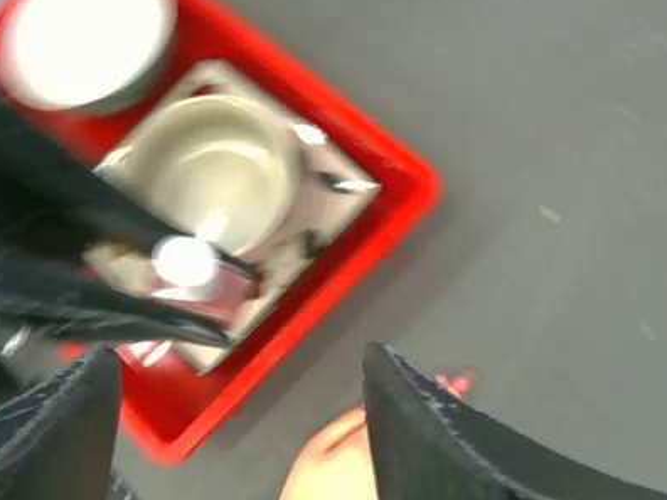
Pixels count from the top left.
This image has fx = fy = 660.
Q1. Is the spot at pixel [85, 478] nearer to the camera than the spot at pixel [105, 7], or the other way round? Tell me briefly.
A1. The spot at pixel [85, 478], by the look of it.

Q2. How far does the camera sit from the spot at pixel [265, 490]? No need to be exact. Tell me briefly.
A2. The spot at pixel [265, 490] sits about 516 millimetres away.

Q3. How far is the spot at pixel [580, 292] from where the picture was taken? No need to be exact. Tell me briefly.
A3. Approximately 531 millimetres.

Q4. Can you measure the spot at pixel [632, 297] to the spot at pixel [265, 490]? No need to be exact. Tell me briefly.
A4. roughly 319 millimetres

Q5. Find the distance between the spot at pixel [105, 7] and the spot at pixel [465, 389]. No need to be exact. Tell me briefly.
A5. The distance is about 457 millimetres.

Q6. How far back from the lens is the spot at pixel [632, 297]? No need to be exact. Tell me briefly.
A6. The camera is 525 millimetres from the spot at pixel [632, 297].

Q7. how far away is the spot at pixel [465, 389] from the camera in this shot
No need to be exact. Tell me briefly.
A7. It's 518 millimetres away.

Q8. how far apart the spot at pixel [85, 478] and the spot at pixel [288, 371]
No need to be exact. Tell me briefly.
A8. Looks like 437 millimetres.

